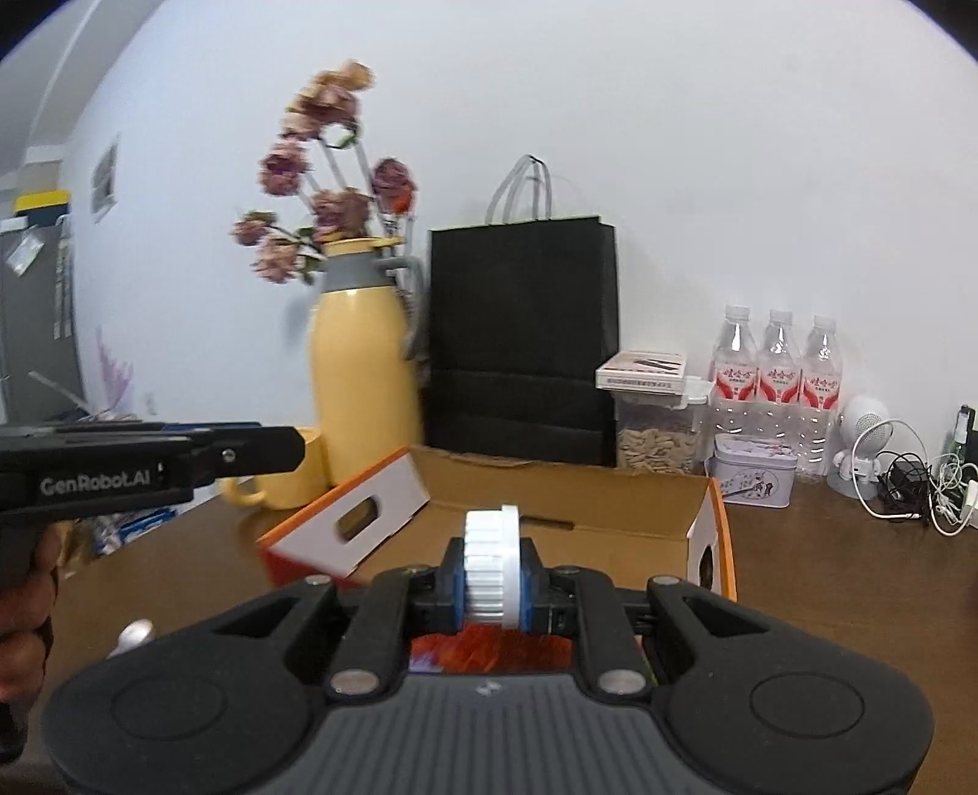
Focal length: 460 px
Q: If someone who confuses left with right were asked to point at the object on the left here, which would they point at, the ribbed white cap at (490, 531) or the mug at (286, 490)?
A: The ribbed white cap
Q: Of the left or right border of the picture, which does the mug at (286, 490) sit away from?
A: Right
Q: To touch the mug at (286, 490), would the camera have to travel farther than the ribbed white cap at (490, 531) is from it?
A: Yes
Q: Applying a synthetic depth-of-field filter focused right near the lens, which would lose less detail, the mug at (286, 490) or the ribbed white cap at (490, 531)?
A: The ribbed white cap
